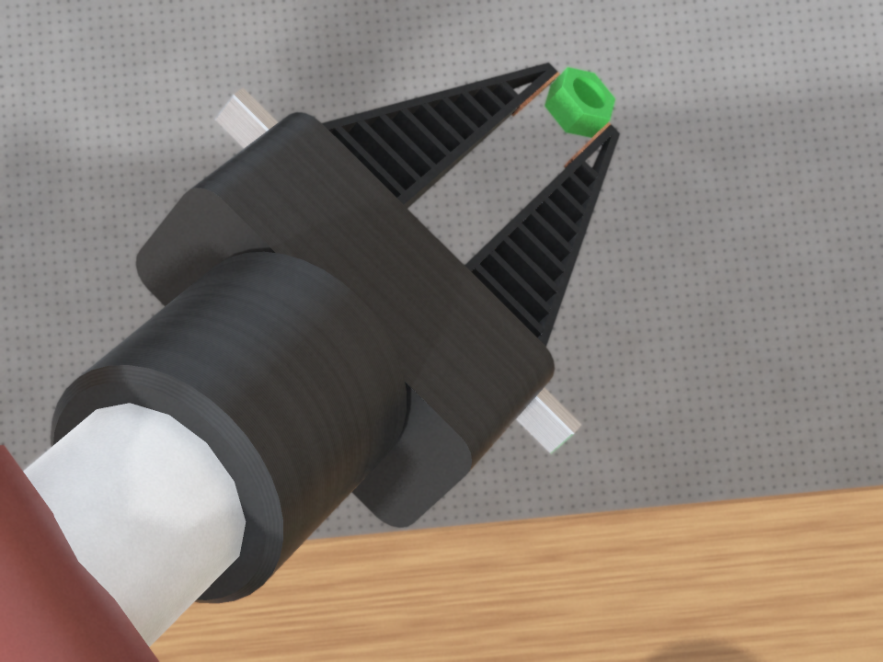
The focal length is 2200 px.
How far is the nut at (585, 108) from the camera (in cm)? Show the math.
True span ≈ 2.1 cm
Edge pixels: (557, 78), (602, 127)
Apparent span = √((602 − 557)² + (127 − 78)²) = 67 px
Depth = focal length × true span / apparent span = 2200 × 2.1 / 67 = 69.0 cm
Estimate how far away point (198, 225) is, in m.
0.567
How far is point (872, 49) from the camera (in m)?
1.874
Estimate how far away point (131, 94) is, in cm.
187.4
